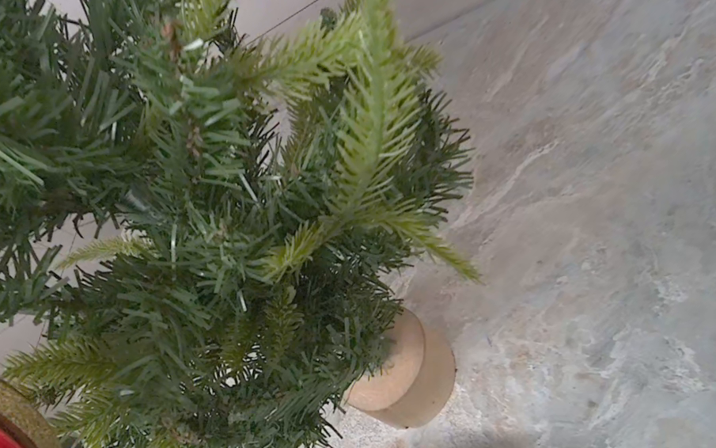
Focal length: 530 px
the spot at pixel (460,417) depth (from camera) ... 37.7 centimetres
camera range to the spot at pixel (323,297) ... 24.8 centimetres
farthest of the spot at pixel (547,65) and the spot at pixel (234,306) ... the spot at pixel (547,65)
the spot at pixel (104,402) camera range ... 21.1 centimetres
